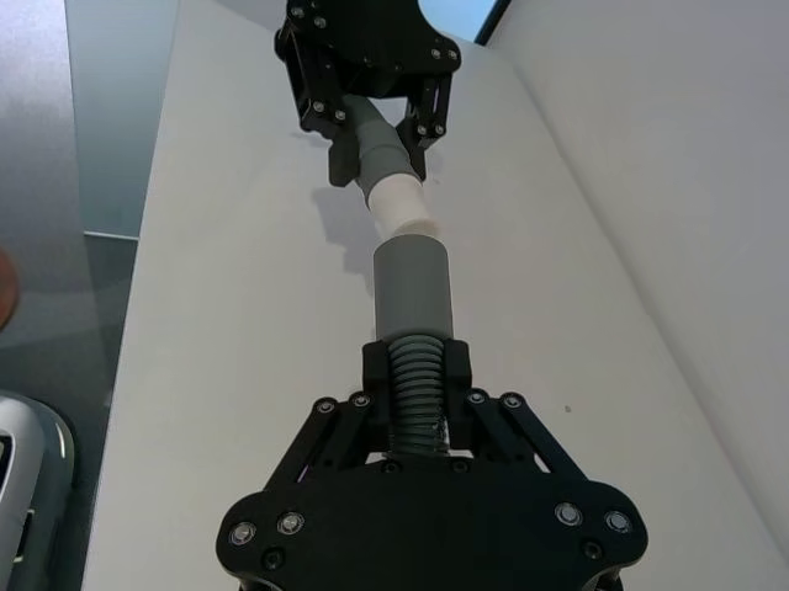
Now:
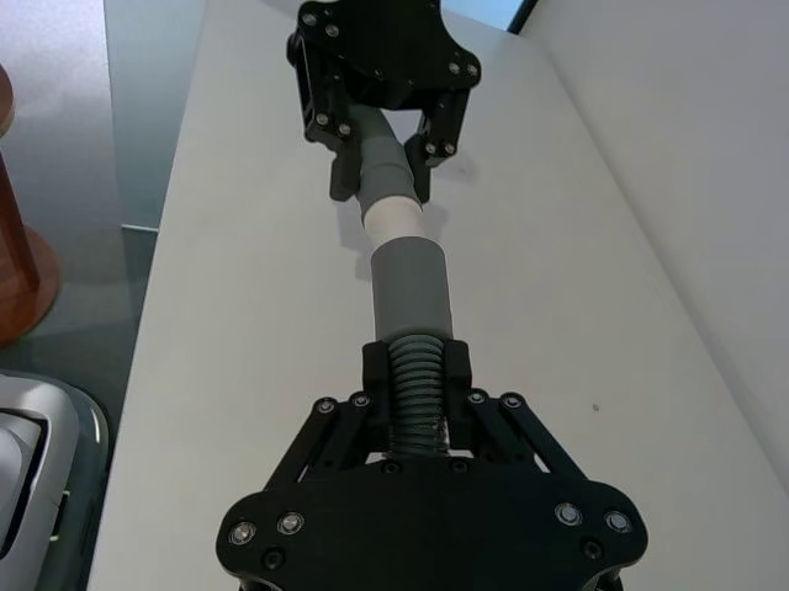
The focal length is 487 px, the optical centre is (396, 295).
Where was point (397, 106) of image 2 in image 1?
moved
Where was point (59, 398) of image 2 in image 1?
[23, 413]
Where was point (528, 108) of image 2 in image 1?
[497, 118]
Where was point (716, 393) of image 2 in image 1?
[678, 391]
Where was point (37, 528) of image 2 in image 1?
[3, 548]
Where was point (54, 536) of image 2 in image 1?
[19, 557]
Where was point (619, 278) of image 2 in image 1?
[587, 283]
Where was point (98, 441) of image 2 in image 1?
[63, 457]
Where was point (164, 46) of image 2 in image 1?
[129, 50]
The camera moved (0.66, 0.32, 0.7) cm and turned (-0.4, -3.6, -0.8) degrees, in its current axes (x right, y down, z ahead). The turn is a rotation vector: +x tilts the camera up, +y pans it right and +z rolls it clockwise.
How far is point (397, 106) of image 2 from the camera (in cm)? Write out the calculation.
Match in image 1: it moved, so can't triangulate
Estimated depth ≈ 21.6 cm
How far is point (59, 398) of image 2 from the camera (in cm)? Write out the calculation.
Match in image 1: (23, 413)
Lens distortion: small
Corrected for the turn = (23, 413) rotated by (0.4, 3.6, 0.8) degrees = (68, 400)
Disparity in x = 68 - 59 = 9 px, too small to triangulate
Estimated depth ≈ 56.9 cm
